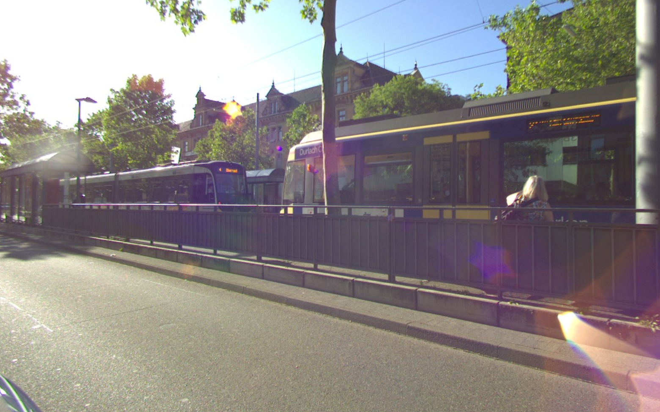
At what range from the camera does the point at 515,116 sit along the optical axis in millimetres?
7788

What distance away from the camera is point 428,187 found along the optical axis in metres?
9.22

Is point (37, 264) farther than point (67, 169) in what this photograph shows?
No

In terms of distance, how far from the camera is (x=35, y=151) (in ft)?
209

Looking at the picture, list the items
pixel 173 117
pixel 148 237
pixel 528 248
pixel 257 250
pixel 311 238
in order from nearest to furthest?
pixel 528 248
pixel 311 238
pixel 257 250
pixel 148 237
pixel 173 117

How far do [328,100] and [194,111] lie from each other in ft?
246

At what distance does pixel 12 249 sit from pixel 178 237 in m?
8.14

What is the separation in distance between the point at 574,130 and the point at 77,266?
1061 centimetres

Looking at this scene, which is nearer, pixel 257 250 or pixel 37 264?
pixel 257 250

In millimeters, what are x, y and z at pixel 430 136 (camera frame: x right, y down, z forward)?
(2224, -1498, 9135)

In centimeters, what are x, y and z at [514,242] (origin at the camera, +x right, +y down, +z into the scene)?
(191, 36, 427)

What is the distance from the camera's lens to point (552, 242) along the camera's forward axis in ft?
13.1

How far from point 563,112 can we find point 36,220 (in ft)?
65.1

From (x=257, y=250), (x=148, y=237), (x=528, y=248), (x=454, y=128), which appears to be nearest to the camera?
(x=528, y=248)

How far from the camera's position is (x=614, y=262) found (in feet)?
11.9

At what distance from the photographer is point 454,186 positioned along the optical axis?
866cm

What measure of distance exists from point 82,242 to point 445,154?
11.1 meters

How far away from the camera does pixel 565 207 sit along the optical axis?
391 centimetres

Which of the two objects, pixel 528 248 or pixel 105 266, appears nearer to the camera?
pixel 528 248

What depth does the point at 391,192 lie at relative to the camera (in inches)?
399

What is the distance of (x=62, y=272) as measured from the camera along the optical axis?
30.1ft

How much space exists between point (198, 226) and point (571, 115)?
24.1ft

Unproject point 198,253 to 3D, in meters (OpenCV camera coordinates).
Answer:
(-2.63, 0.91, 8.65)
